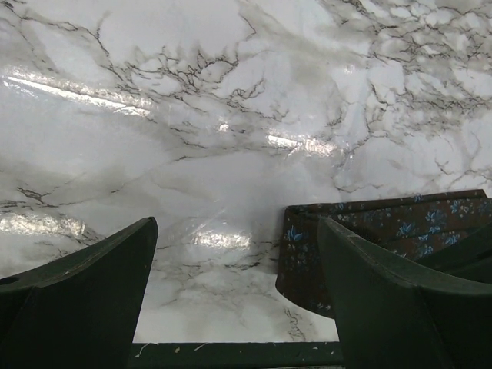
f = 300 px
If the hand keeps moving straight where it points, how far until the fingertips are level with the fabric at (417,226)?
8.1 cm or so.

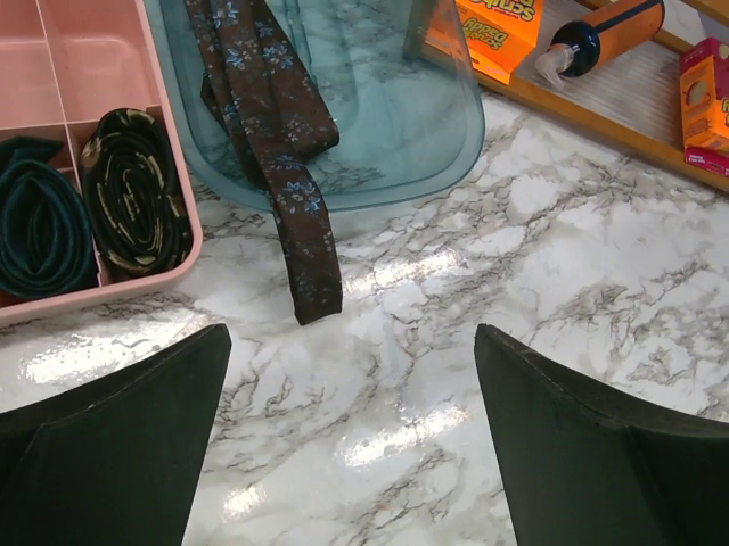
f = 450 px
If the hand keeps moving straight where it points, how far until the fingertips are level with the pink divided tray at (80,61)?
28.1 cm or so.

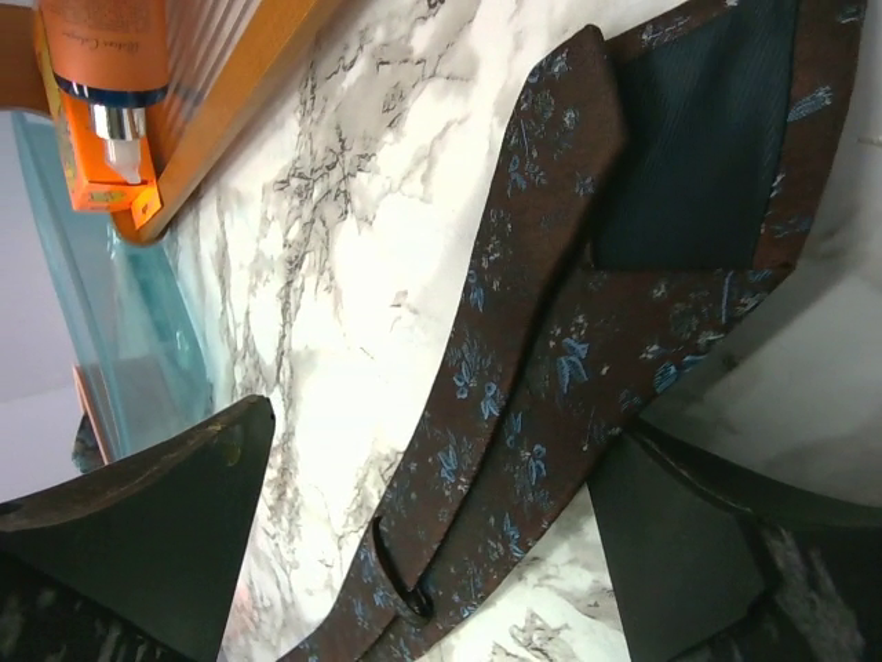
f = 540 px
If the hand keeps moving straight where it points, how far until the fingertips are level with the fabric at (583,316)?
0.6 cm or so.

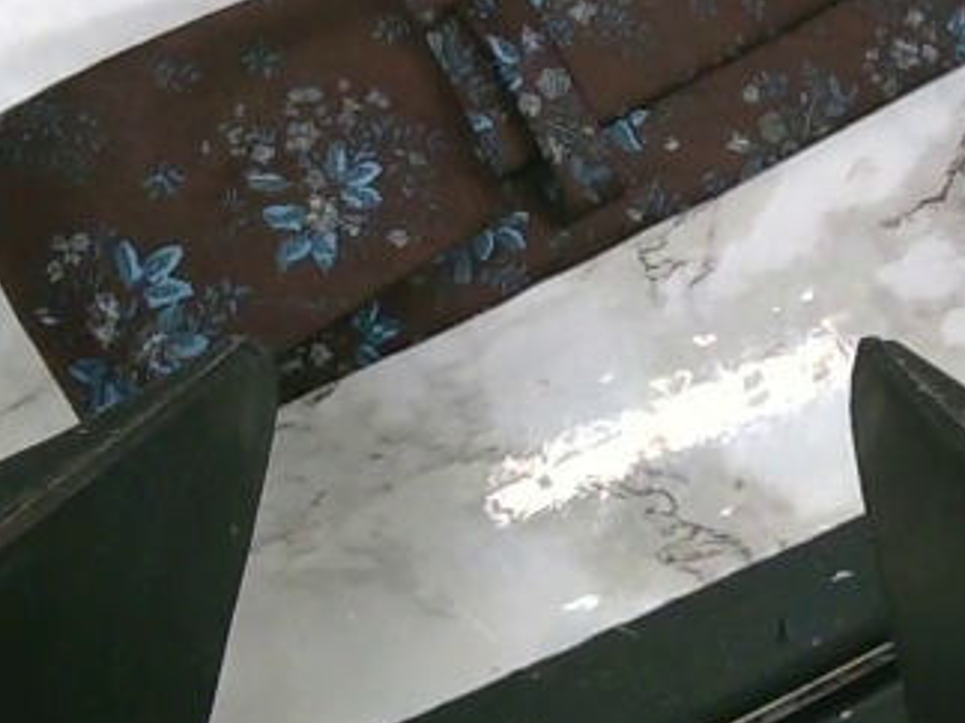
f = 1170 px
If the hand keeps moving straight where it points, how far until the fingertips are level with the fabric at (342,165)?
4.1 cm or so.

